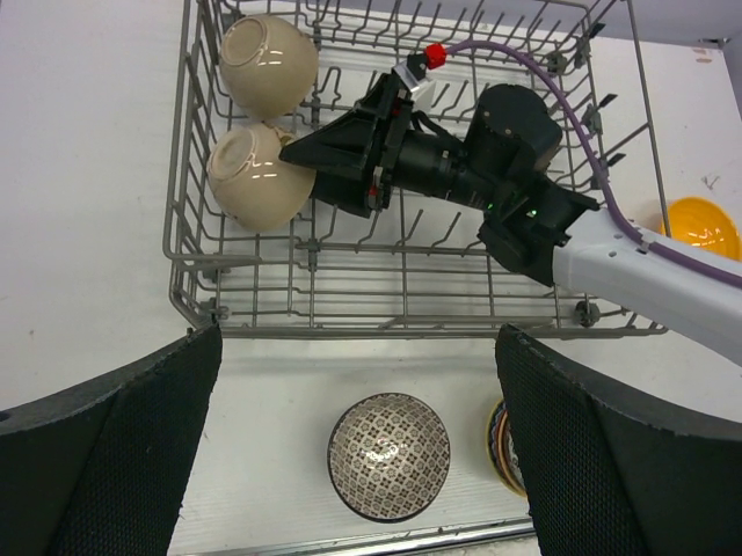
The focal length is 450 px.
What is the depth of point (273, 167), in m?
0.414
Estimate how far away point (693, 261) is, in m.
0.314
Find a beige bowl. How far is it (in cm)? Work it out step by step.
Pixel: (269, 63)
Edges: (238, 103), (292, 26)
Size in pixels = sqrt((292 - 238)^2 + (103 - 26)^2) = 94 px
Physical size ≈ 9.3 cm
Distance = focal length * physical size / size in pixels = 450 * 9.3 / 94 = 44.5 cm
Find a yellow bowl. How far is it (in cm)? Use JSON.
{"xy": [699, 225], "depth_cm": 64.0}
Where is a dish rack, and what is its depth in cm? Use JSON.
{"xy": [408, 272], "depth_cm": 56.2}
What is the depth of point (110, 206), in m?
0.522
